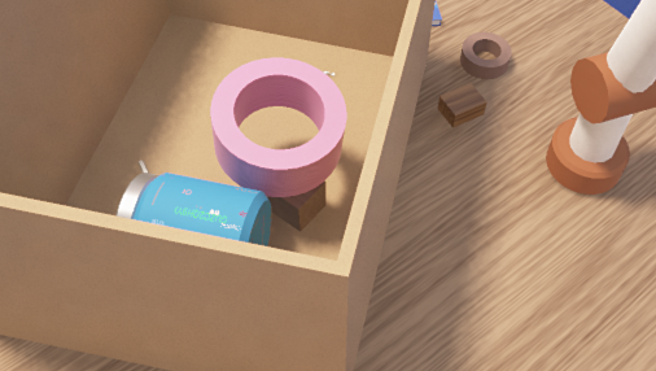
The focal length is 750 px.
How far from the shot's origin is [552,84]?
31.64 inches

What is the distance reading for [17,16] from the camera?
1.916ft

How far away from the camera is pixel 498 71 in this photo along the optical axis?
2.631ft

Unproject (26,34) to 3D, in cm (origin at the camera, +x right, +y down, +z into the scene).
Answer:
(-22.9, -11.6, 60.0)

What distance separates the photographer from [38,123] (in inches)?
25.26

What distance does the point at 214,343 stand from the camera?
1.812 ft

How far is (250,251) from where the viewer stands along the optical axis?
1.422 ft

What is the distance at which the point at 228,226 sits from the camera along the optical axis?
594 millimetres

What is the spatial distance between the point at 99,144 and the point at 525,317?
438 millimetres

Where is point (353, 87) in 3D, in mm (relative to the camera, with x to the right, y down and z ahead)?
(27, -104, 797)

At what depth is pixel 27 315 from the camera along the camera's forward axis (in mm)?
593

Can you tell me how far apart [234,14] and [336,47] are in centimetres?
11.7

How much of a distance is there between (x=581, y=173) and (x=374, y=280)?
0.225 metres

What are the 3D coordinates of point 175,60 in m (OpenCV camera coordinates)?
(-0.161, -0.133, 0.820)

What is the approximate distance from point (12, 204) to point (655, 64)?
471 mm

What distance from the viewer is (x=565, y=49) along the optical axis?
32.87 inches
